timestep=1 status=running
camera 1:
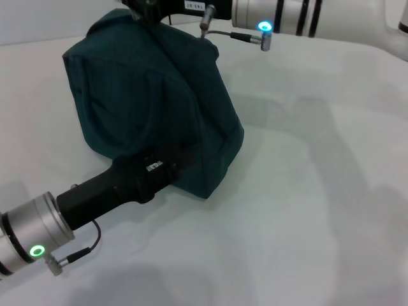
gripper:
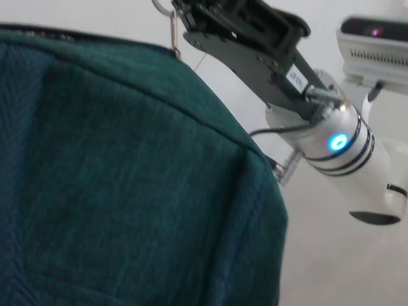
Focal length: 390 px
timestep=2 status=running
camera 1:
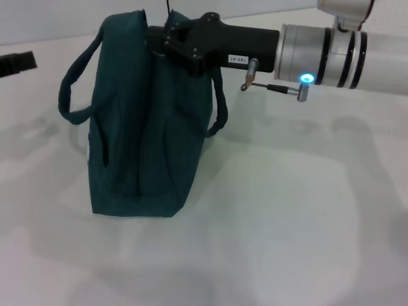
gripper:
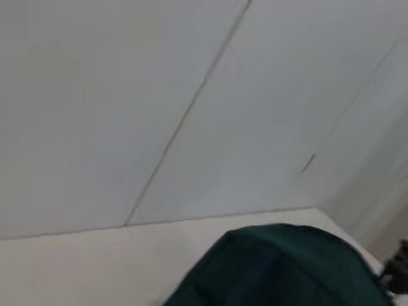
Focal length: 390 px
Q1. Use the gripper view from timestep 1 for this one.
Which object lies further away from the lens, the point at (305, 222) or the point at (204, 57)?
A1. The point at (305, 222)

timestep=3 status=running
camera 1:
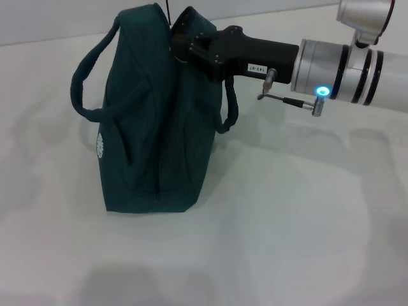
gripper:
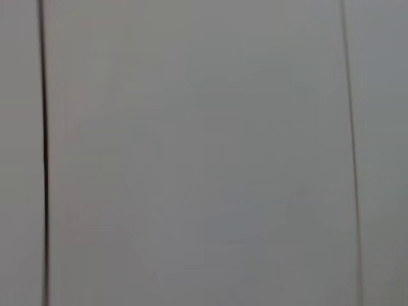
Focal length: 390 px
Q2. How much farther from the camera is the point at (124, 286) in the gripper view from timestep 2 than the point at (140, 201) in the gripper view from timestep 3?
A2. 7 centimeters

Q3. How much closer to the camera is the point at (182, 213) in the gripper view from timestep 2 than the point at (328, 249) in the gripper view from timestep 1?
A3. 93 centimeters

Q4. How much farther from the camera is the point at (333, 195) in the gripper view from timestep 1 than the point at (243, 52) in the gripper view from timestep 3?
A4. 112 centimeters

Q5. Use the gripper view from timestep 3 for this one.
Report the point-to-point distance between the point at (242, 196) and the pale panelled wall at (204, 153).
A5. 7 centimeters

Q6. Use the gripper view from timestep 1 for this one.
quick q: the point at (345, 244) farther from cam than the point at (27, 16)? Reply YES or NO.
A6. YES

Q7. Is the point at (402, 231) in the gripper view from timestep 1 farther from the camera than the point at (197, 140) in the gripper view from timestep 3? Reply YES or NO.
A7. YES

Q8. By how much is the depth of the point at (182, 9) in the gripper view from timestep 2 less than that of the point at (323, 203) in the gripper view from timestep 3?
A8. 14 centimeters

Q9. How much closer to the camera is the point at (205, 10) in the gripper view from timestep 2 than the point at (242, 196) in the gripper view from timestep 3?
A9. 6 centimeters

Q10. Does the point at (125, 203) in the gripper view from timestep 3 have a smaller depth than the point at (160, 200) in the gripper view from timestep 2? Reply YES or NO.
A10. YES

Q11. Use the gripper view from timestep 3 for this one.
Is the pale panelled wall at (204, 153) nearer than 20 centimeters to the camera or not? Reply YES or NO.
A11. NO

